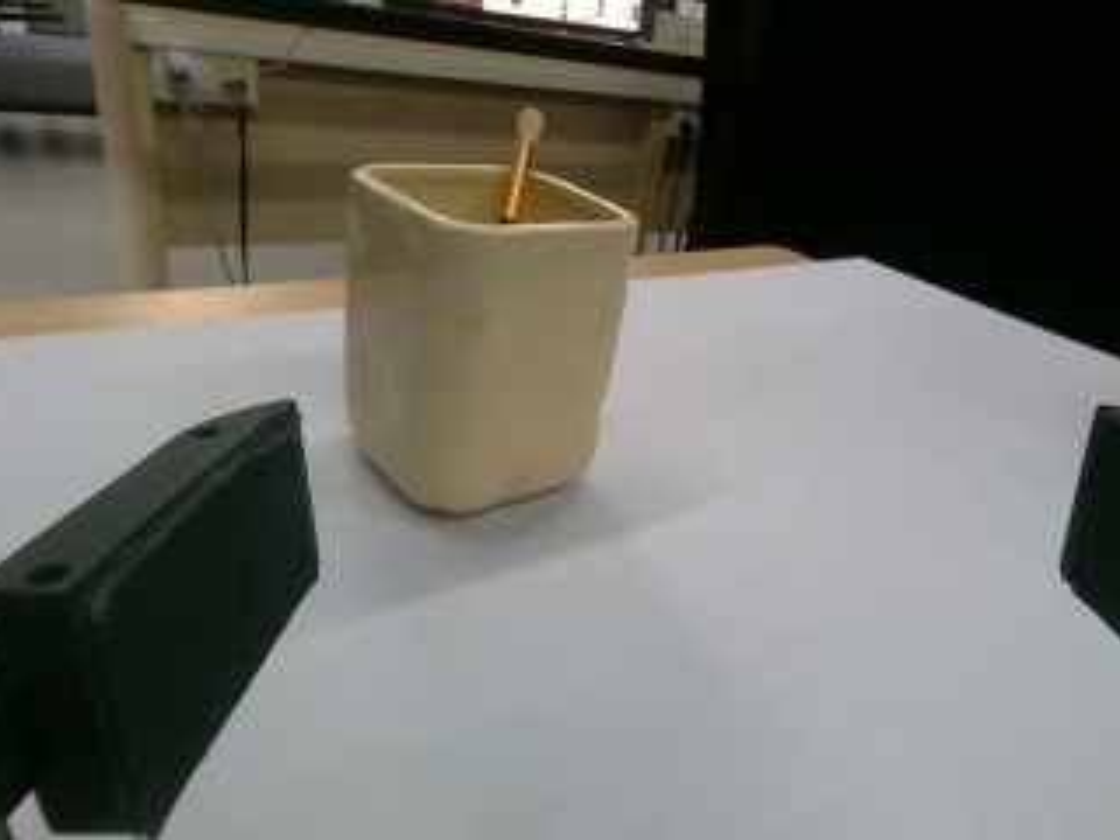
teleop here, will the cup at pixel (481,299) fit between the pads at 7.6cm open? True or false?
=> false
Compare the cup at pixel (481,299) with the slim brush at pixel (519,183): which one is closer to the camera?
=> the cup
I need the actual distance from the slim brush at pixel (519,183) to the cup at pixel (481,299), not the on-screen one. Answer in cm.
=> around 8.6cm
